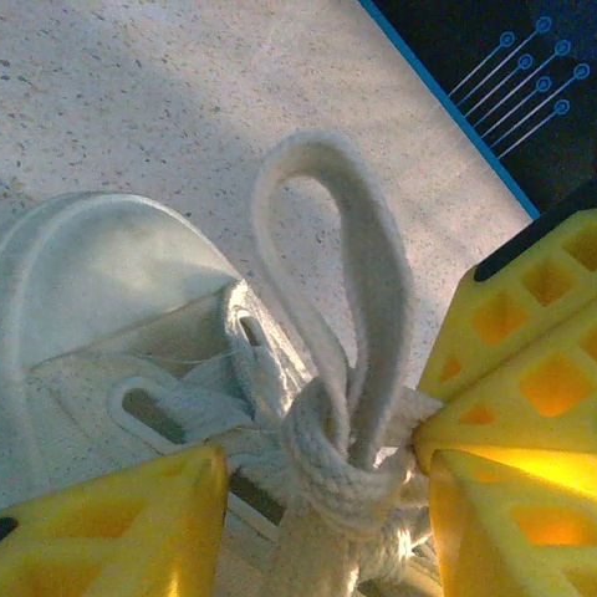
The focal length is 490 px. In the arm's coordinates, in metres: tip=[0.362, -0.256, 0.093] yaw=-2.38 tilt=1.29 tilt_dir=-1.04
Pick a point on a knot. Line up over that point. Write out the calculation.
Knot: at (355, 498)
Going straight down, the gripper lands at: (327, 475)
Error right in the picture ≈ -0.001 m
Error up in the picture ≈ -0.007 m
Picture right, in the arm's axes = (cos(yaw), sin(yaw)) = (cos(-2.38), sin(-2.38)) = (-0.724, -0.690)
Picture up, in the arm's axes = (-sin(yaw), cos(yaw)) = (0.690, -0.724)
Move = error right · picture right + error up · picture up = -0.001 · (-0.724, -0.690) + (-0.007) · (0.690, -0.724) = (-0.004, 0.006) m
New position = tip + move = (0.362, -0.256) + (-0.004, 0.006) = (0.358, -0.250) m
Length of the move = √((-0.004)² + 0.006²) = 0.007 m
Lined up before the move (within 0.02 m)? 0.007 < 0.02, so yes
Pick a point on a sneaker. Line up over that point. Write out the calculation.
Sneaker: at (98, 342)
Going straight down, the gripper lands at: (327, 475)
Error right in the picture ≈ -0.043 m
Error up in the picture ≈ 0.030 m
Picture right, in the arm's axes = (cos(yaw), sin(yaw)) = (cos(-2.38), sin(-2.38)) = (-0.724, -0.690)
Picture up, in the arm's axes = (-sin(yaw), cos(yaw)) = (0.690, -0.724)
Move = error right · picture right + error up · picture up = -0.043 · (-0.724, -0.690) + 0.030 · (0.690, -0.724) = (0.052, 0.008) m
New position = tip + move = (0.362, -0.256) + (0.052, 0.008) = (0.414, -0.248) m
Length of the move = √(0.052² + 0.008²) = 0.053 m
Lined up before the move (within 0.02 m)? 0.053 ≥ 0.02, so no
